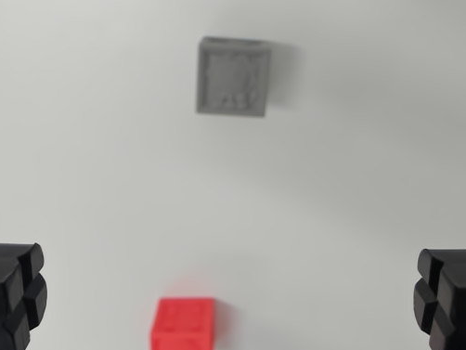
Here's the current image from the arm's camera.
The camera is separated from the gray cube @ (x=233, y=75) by 356 millimeters.
